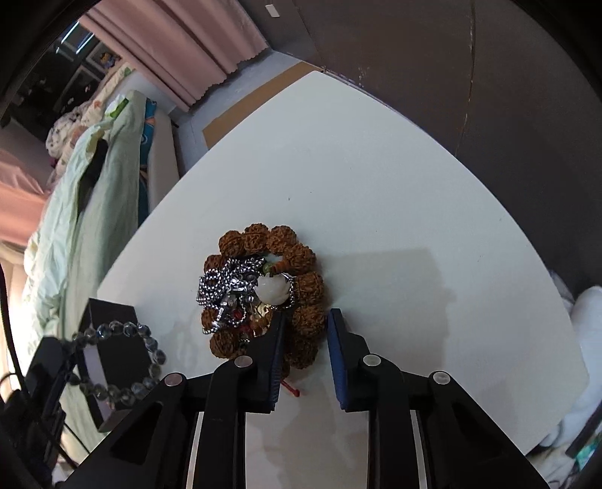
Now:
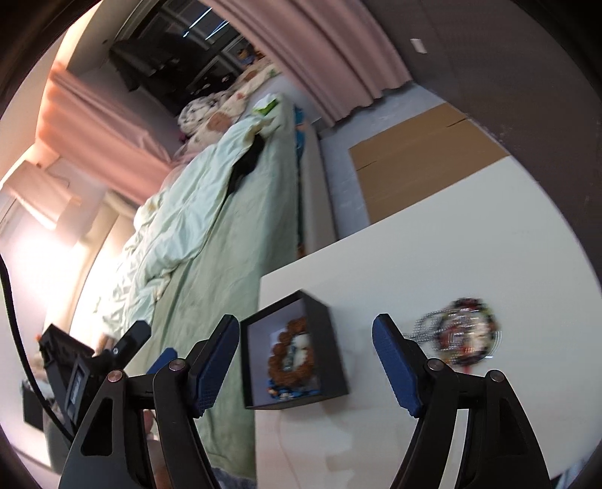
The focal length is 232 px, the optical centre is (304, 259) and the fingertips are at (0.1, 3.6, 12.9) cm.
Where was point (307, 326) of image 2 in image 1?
[93, 332]
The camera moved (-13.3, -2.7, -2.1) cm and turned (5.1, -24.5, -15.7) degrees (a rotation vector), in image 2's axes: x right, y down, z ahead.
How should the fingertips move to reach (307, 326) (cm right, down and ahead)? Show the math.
Same point in image 1: (93, 332)
Lens distortion: too large to triangulate
Depth ~ 22.1 cm
Right of the camera ~ 0.3 cm
Down from the camera ~ 6.6 cm
From the fingertips = (right, down, depth) - fingertips = (0.3, 6.6, 22.1) - (0.1, 3.6, 12.9) = (0.2, 3.0, 9.2) cm
Between the fingers? no
